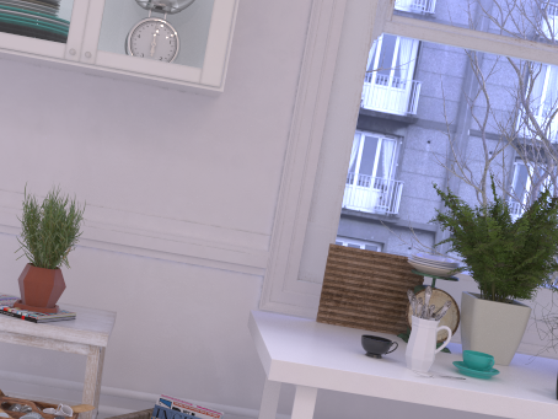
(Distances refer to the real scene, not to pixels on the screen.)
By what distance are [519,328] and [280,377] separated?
2.69ft

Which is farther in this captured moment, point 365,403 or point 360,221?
point 360,221

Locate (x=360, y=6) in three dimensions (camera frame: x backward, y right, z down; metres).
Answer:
(-3.54, 0.26, -0.66)

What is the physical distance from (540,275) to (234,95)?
1.14 meters

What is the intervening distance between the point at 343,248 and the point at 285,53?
0.69m

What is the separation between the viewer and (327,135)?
3.55m

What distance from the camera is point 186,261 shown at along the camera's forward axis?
11.4 feet

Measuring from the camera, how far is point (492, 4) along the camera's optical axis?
369cm

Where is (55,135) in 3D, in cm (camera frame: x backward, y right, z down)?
(-344, -71, -23)

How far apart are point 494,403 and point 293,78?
1354 millimetres

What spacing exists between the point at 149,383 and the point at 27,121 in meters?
0.93

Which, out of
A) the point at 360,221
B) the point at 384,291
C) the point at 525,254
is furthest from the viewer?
the point at 360,221

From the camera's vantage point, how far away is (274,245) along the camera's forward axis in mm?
3512

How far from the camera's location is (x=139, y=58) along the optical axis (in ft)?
10.0

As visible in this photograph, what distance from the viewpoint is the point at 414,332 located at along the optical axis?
2.70 metres

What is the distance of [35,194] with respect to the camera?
11.3ft

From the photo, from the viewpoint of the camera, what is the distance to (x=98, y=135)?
3.45m

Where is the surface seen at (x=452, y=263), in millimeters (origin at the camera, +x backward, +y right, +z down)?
(-3115, 495, 154)

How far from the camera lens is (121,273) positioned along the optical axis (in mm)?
3483

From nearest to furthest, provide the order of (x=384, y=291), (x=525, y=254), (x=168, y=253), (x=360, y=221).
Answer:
(x=525, y=254) < (x=384, y=291) < (x=168, y=253) < (x=360, y=221)

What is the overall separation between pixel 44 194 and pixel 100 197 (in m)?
0.17

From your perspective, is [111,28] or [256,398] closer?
[111,28]

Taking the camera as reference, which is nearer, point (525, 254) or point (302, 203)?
point (525, 254)
